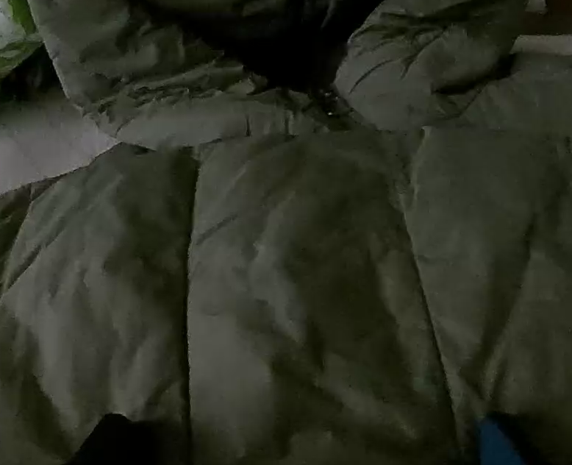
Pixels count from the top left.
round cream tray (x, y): No round cream tray in view
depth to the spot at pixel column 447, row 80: 23.0 cm
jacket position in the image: column 306, row 304
